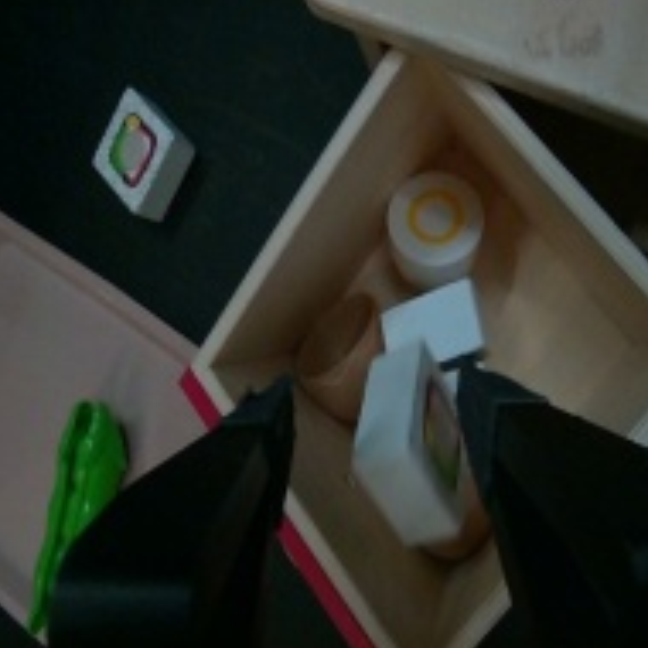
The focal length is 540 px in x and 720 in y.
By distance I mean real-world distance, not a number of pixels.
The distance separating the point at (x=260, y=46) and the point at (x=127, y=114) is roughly 7.3cm.
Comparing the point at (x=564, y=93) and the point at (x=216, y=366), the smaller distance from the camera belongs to the point at (x=564, y=93).
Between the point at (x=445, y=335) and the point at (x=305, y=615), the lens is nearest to the point at (x=445, y=335).
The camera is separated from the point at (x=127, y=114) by 27.6cm.
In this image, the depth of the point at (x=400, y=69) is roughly 16.0cm.
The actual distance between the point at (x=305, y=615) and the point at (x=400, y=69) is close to 19.2cm.
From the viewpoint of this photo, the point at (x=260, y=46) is 28.3cm away.
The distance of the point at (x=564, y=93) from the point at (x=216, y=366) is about 12.4cm.
